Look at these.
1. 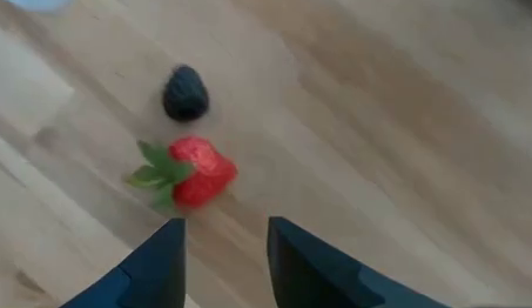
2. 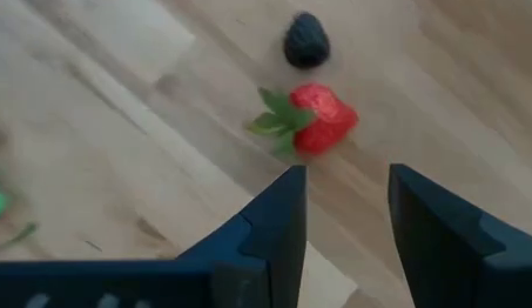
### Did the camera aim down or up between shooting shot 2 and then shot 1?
Up.

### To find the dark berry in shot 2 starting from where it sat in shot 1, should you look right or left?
Right.

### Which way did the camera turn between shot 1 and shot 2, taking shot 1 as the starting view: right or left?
Left.

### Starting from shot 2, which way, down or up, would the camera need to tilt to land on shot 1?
Up.

